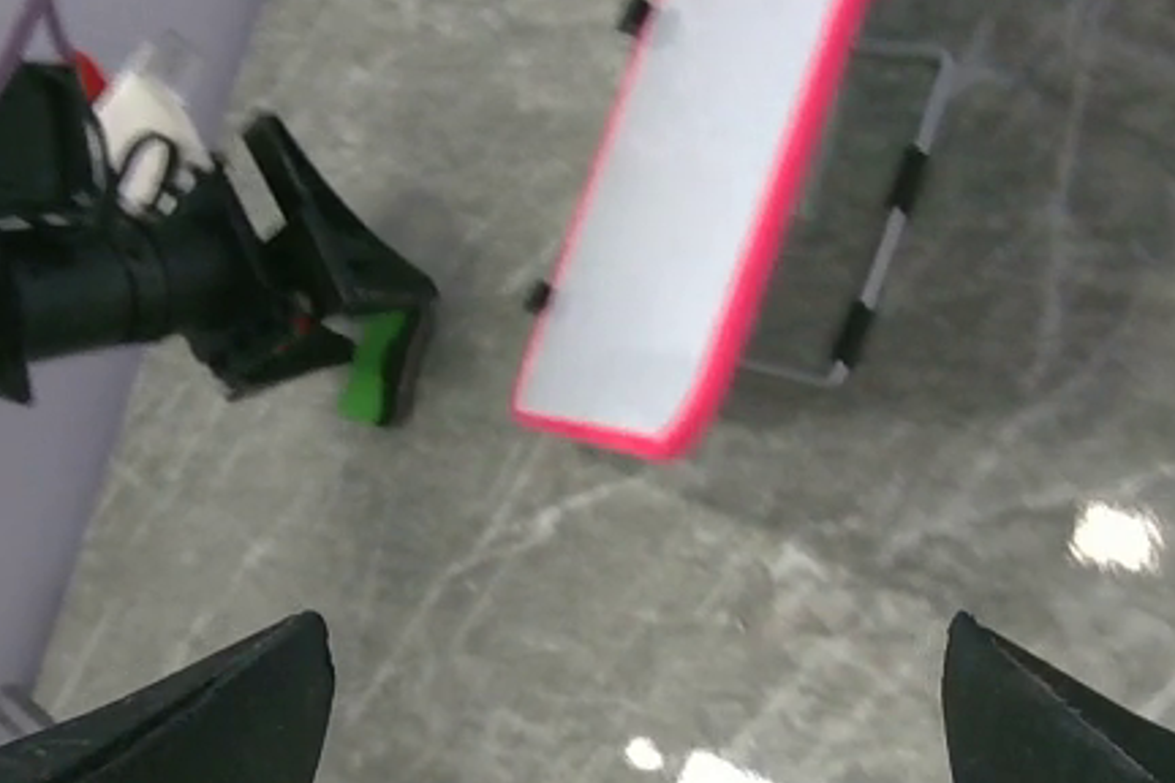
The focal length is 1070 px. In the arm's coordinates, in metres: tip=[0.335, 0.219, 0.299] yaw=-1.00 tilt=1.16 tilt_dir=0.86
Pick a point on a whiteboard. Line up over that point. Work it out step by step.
Whiteboard: at (730, 91)
Where the gripper would land: (1087, 700)
Gap right in the image: about -0.059 m
Gap up in the image: about 0.180 m
Image right, in the arm's axes = (cos(yaw), sin(yaw)) = (cos(-1.00), sin(-1.00)) = (0.540, -0.841)
Image up, in the arm's axes = (-sin(yaw), cos(yaw)) = (0.841, 0.540)
Move = gap right * image right + gap up * image up = -0.059 * (0.540, -0.841) + 0.180 * (0.841, 0.540) = (0.120, 0.147) m
Goal = tip + move = (0.335, 0.219) + (0.120, 0.147) = (0.455, 0.366) m
Length of the move = sqrt(0.120^2 + 0.147^2) = 0.190 m
Lined up to begin with (within 0.02 m)? 0.190 >= 0.02, so no
